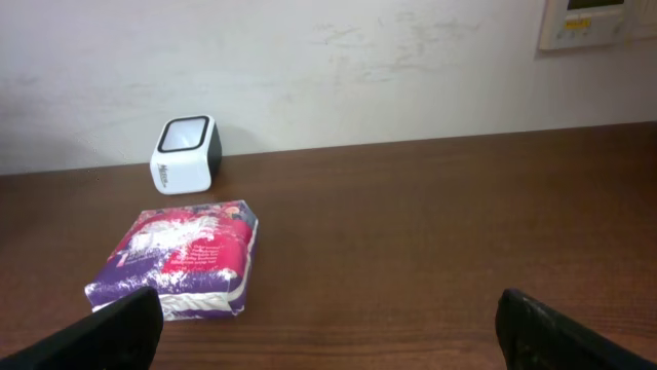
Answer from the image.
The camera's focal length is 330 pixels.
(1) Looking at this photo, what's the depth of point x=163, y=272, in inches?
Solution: About 11.2 in.
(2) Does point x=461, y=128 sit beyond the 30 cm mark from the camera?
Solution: Yes.
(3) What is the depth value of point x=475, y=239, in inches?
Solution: That's 14.5 in.
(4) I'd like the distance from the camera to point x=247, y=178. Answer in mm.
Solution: It's about 554 mm away.
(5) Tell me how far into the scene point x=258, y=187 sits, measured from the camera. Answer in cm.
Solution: Depth: 52.1 cm.
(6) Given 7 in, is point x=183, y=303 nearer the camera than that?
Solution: No.
